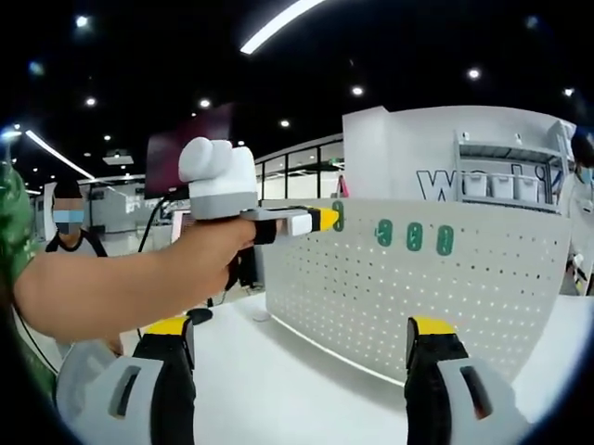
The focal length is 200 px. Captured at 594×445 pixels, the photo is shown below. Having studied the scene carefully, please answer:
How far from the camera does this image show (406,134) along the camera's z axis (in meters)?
2.242

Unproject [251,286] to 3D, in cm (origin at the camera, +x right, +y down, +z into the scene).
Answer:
(-67.2, 78.9, 255.4)

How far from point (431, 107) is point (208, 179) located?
10.051 ft

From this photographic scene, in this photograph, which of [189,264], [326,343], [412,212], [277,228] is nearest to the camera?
[189,264]

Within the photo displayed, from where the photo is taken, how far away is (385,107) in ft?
7.487

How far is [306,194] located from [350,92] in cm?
246.2

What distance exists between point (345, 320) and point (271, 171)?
5.173 meters

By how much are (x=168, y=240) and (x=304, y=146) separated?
3.650 meters

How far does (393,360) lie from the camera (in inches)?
11.59

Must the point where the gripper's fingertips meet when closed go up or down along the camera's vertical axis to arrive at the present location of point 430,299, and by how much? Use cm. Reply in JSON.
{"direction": "down", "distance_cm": 5.8}

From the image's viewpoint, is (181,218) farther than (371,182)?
No

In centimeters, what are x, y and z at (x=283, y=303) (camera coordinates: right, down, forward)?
(-4.8, 21.3, 53.5)

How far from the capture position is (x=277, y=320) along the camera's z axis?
0.571 meters

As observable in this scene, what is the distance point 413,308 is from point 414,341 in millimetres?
256

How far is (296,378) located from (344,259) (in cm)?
28.2

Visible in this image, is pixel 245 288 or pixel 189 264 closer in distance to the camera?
pixel 189 264

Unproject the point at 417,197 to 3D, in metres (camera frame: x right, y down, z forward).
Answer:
(1.574, -0.437, 2.284)

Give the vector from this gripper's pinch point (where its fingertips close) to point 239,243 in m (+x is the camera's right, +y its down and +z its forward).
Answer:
(-0.066, -0.043, 0.046)

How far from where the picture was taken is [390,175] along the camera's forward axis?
2.381m

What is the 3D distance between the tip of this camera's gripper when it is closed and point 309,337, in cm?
41.5

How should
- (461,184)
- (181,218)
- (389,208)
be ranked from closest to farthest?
(389,208), (181,218), (461,184)

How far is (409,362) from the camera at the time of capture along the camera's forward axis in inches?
2.54

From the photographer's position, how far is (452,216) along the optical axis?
0.718 ft

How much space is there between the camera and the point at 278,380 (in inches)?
12.82

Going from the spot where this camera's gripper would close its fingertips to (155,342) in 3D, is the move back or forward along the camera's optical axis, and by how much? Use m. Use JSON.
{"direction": "back", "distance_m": 0.064}

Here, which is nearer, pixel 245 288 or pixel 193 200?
pixel 193 200

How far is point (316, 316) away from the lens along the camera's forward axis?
441 millimetres
